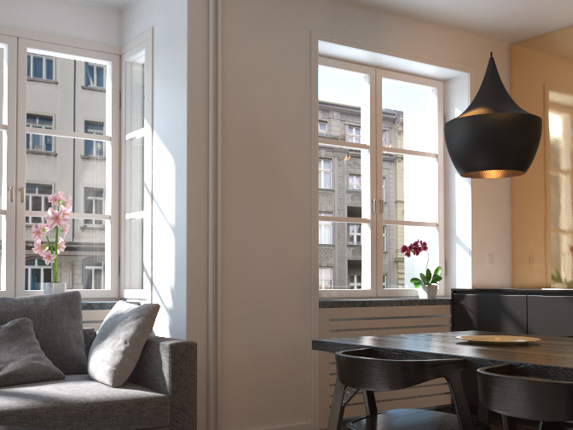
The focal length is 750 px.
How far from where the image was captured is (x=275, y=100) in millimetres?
4709

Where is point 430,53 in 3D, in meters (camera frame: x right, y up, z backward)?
(1.03, 1.16, -5.53)

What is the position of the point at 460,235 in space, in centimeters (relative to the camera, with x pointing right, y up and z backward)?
(131, -16, -573)

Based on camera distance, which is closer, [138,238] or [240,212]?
[240,212]

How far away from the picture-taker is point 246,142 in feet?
15.0

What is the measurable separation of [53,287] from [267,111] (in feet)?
5.58

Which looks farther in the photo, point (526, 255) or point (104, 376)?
point (526, 255)

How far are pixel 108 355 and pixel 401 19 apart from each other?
10.4 ft

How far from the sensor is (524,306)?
16.3ft

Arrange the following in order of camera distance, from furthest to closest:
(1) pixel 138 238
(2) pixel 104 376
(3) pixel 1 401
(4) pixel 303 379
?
(1) pixel 138 238 → (4) pixel 303 379 → (2) pixel 104 376 → (3) pixel 1 401

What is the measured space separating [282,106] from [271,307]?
1.25m

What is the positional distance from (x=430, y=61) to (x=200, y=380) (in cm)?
284

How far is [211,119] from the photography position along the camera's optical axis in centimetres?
439

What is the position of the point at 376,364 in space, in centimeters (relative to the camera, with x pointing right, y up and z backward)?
(32, -53, -265)

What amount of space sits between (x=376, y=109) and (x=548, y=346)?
110 inches

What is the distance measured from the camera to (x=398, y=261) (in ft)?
198

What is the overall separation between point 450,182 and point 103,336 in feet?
10.2

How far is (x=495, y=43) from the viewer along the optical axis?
5.96m

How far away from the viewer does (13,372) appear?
352cm

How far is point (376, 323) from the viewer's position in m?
5.05

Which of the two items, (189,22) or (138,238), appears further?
(138,238)

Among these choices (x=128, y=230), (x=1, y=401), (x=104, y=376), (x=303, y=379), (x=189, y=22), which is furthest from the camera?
(x=128, y=230)

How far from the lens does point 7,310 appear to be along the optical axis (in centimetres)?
395
